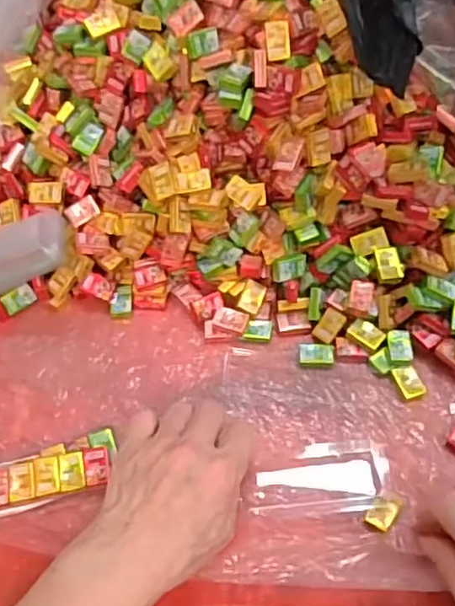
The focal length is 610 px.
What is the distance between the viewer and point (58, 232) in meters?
0.44

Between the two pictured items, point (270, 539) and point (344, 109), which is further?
point (344, 109)

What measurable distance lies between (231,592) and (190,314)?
20.5 centimetres

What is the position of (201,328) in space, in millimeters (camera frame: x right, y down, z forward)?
(-20, 20, 481)

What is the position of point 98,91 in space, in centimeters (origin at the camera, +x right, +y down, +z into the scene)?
(-10.2, -16.6, 49.0)

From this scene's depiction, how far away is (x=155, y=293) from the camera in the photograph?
1.594ft

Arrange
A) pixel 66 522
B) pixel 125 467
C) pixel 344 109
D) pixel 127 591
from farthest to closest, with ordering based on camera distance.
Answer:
pixel 344 109 → pixel 66 522 → pixel 125 467 → pixel 127 591

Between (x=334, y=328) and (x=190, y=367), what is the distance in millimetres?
113

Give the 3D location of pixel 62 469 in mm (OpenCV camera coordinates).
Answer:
(-111, 112, 407)

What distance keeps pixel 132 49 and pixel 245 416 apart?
28.8 cm

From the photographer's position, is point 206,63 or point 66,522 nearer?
point 66,522

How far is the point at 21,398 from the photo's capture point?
1.501 feet

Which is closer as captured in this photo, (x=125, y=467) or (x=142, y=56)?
(x=125, y=467)

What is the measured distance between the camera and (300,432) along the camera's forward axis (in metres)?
0.44

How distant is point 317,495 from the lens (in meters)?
0.41

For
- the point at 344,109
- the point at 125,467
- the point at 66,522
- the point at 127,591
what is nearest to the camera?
the point at 127,591

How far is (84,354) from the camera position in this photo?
1.552ft

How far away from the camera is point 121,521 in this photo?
0.34m

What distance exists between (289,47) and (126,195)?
0.16 metres

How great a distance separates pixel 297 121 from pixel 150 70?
0.384ft

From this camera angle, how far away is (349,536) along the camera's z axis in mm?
393

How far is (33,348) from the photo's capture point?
0.48 m

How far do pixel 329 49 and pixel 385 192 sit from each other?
0.12m
